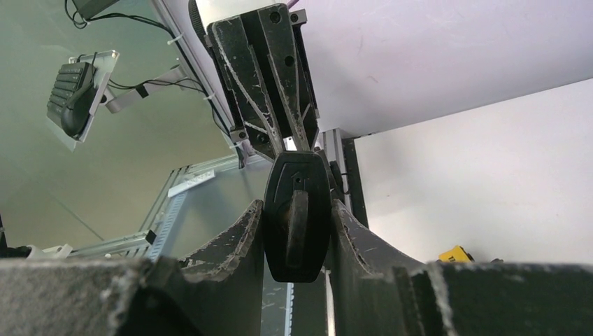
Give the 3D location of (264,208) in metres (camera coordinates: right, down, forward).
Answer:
(-0.014, 0.016, 0.123)

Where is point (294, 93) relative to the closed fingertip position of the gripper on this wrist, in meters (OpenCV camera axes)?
(-0.002, -0.068, 0.054)

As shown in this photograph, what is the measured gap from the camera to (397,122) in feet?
2.78

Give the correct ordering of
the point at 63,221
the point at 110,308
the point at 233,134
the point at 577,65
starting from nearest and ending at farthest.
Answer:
the point at 110,308
the point at 233,134
the point at 577,65
the point at 63,221

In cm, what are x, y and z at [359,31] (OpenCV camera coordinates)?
(14.2, -32.1, 70.2)

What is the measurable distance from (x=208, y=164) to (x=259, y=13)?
0.80 m

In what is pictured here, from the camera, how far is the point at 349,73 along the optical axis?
0.77 m

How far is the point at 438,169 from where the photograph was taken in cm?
61.8

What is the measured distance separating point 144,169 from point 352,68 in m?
0.91

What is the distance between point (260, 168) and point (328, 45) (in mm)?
367

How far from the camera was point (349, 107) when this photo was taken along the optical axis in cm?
82.4

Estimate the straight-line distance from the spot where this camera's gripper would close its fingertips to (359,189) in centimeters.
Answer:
52.1

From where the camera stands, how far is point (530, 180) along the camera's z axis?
0.53m

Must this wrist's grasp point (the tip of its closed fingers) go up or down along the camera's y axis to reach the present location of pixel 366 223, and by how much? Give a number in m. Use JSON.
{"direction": "down", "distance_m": 0.088}

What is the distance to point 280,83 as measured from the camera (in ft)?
0.67

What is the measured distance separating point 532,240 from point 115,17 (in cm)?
94.1

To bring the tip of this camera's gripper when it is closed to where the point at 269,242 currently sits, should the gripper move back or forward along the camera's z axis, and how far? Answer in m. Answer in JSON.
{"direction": "back", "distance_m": 0.059}

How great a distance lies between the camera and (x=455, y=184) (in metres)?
0.58

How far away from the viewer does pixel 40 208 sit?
4.139 ft

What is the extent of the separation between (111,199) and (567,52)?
5.424 ft

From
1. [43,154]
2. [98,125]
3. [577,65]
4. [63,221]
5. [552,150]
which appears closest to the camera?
[552,150]

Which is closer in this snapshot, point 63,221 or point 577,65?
point 577,65

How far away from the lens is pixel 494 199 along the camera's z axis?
521 millimetres

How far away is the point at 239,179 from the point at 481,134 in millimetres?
603

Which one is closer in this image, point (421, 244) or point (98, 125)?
point (421, 244)

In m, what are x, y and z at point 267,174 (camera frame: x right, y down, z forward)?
(-0.085, 0.017, 0.811)

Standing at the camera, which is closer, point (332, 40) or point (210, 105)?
point (332, 40)
